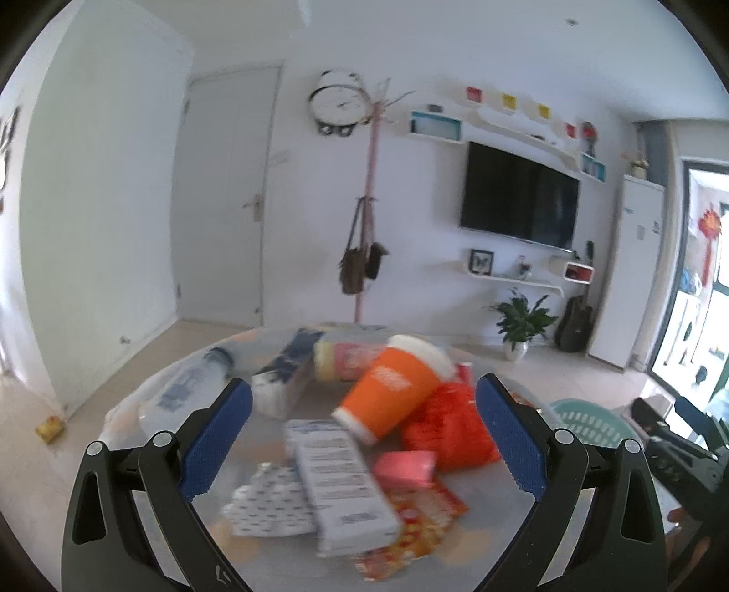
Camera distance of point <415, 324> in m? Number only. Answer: 2.07
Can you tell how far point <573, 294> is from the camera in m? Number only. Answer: 2.00
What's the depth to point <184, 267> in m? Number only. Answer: 1.92
